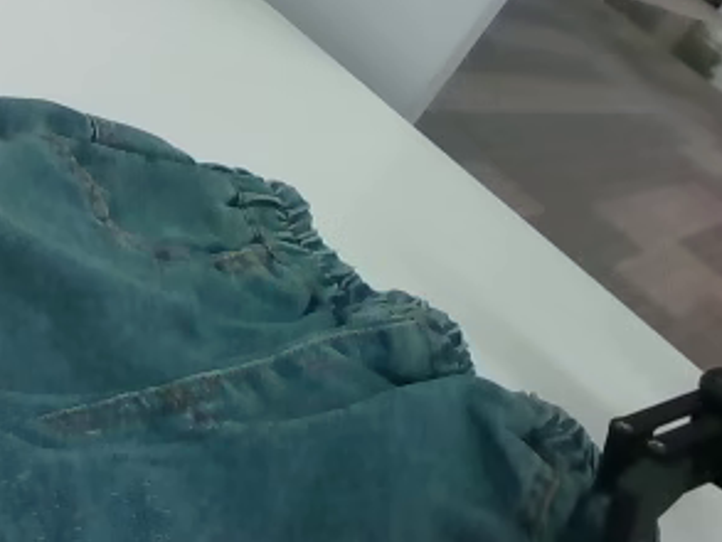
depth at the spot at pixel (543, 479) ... 0.508 metres.
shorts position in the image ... (99, 523)
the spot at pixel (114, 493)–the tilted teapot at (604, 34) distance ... Tilted teapot not found.
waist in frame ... Yes.
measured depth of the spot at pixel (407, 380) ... 0.511 metres.
